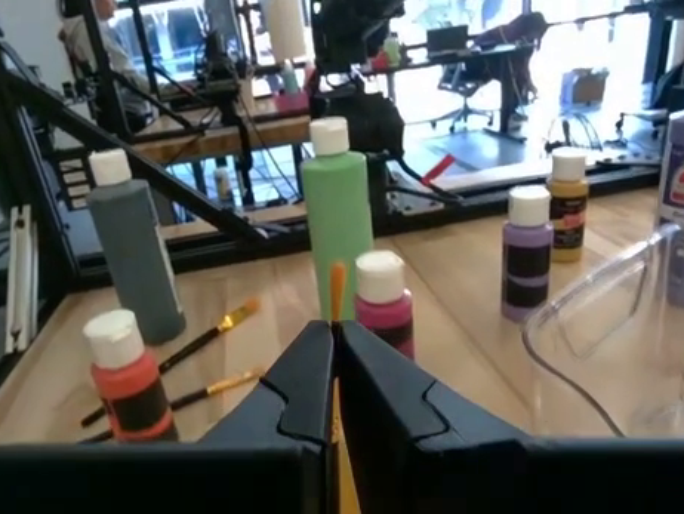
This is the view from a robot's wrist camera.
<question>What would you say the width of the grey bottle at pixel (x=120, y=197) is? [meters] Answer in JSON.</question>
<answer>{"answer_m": 0.04}</answer>
